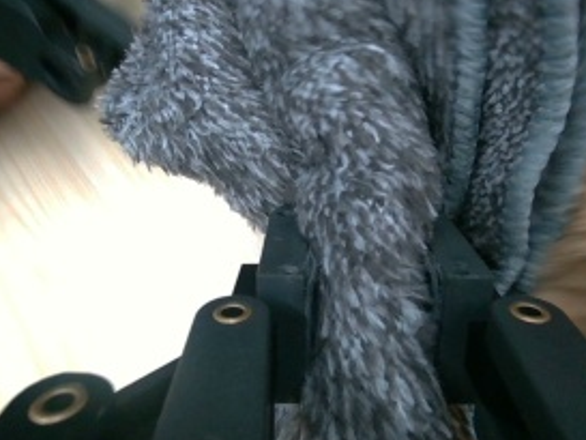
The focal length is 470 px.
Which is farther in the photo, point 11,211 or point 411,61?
point 11,211

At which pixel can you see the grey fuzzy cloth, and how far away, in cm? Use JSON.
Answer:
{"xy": [365, 198], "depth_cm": 9.2}

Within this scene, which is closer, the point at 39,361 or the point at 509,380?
the point at 509,380

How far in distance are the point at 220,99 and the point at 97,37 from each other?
5.4 cm

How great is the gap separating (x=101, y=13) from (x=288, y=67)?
68 mm

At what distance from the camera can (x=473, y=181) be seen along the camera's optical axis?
5.02 inches

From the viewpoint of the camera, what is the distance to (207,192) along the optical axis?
0.601 ft

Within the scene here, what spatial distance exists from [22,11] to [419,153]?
0.390 feet

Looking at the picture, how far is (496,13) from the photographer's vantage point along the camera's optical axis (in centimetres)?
10.4

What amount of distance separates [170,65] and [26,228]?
0.372 feet

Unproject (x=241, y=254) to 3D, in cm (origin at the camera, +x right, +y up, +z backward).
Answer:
(-1.8, -1.2, -17.2)

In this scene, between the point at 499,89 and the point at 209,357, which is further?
the point at 499,89

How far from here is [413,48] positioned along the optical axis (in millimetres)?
119

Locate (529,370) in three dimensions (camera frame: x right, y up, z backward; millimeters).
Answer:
(31, -20, -61)

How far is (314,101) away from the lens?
10.9 cm

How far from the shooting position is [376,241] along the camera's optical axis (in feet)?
0.289

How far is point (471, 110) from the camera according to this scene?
115 millimetres

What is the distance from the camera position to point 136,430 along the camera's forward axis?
6.7 cm
